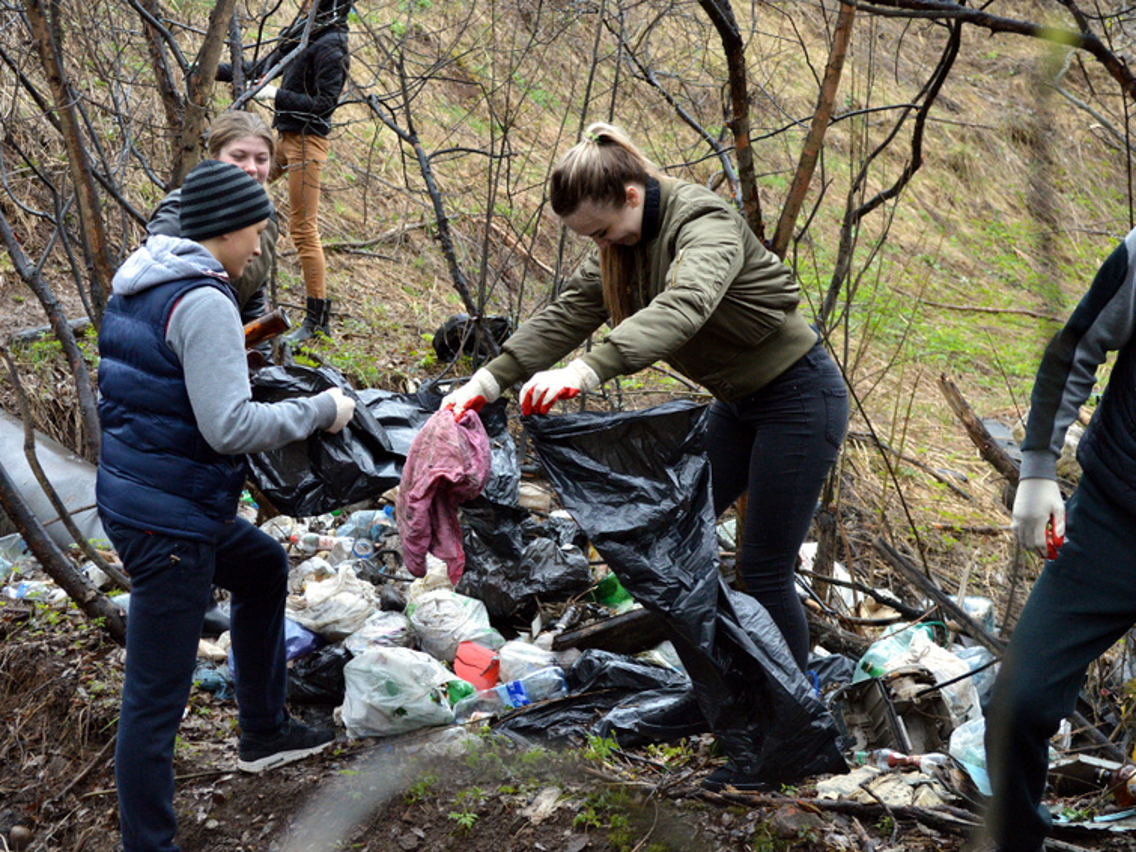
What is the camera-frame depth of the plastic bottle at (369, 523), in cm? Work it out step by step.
Opposite edges: (336, 530), (396, 530)
Real size parallel to the image plane: about 26.1 cm
Size in pixels = 396 - 336 = 60 px
Focal length: about 1070 px
Distance = focal length * real size / size in pixels = 1070 * 26.1 / 60 = 465.4 cm
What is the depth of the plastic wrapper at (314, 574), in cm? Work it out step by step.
Opposite edges: (288, 591), (333, 567)
Real size parallel to the image plane: about 19.9 cm
Size in pixels = sqrt((333 - 288)^2 + (591 - 567)^2) = 51 px
Distance = focal length * real size / size in pixels = 1070 * 19.9 / 51 = 417.5 cm
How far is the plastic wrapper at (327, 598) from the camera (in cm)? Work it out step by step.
Opposite edges: (306, 627), (367, 581)
Real size parallel to the image plane: about 26.3 cm
Size in pixels = sqrt((367 - 306)^2 + (627 - 581)^2) = 76 px
Distance = focal length * real size / size in pixels = 1070 * 26.3 / 76 = 370.3 cm
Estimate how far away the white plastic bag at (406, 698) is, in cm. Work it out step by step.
Opposite edges: (344, 677), (457, 677)
Real size parallel to the image plane: about 34.1 cm
Size in pixels = 457 - 344 = 113 px
Distance = focal length * real size / size in pixels = 1070 * 34.1 / 113 = 322.9 cm
